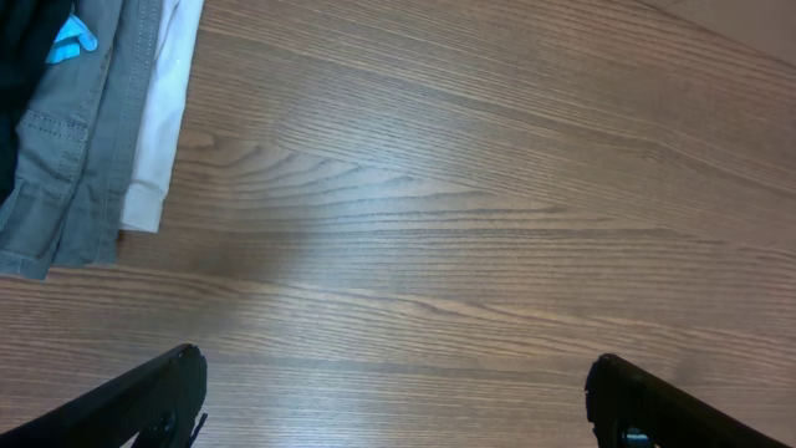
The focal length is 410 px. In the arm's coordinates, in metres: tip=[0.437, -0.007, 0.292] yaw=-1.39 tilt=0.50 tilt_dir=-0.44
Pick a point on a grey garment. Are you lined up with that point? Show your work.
Grey garment: at (81, 120)
Going straight down, the gripper lands at: (300, 242)
Offset right in the picture: about -0.153 m
Offset up in the picture: about 0.093 m
Picture right, in the arm's axes = (cos(yaw), sin(yaw)) = (cos(-1.39), sin(-1.39)) = (0.180, -0.984)
Picture up, in the arm's axes = (-sin(yaw), cos(yaw)) = (0.984, 0.180)
Move = offset right * picture right + offset up * picture up = -0.153 * (0.180, -0.984) + 0.093 * (0.984, 0.180) = (0.064, 0.167) m
Goal = tip + move = (0.437, -0.007) + (0.064, 0.167) = (0.501, 0.160) m
Length of the move = sqrt(0.064^2 + 0.167^2) = 0.179 m
Lined up (within 0.02 m)? 0.179 >= 0.02, so no
